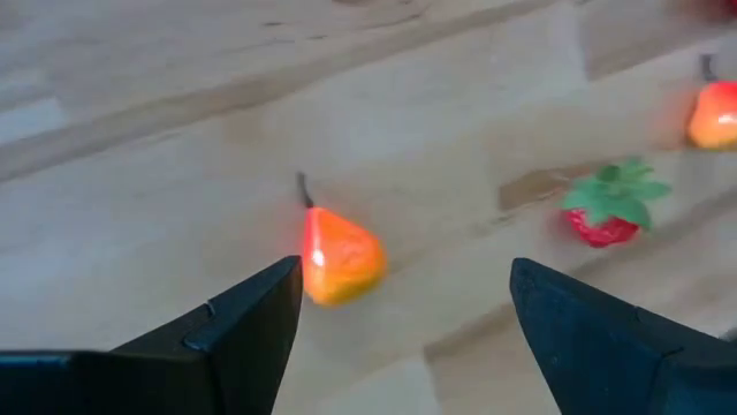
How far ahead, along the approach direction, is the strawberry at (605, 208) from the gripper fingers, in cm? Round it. Something like 6cm.
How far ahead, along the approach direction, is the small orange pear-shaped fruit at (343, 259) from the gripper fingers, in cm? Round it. Something like 2cm.
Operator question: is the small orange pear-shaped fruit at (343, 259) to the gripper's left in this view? yes
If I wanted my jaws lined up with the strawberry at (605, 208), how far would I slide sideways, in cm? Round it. From here, 9cm right.
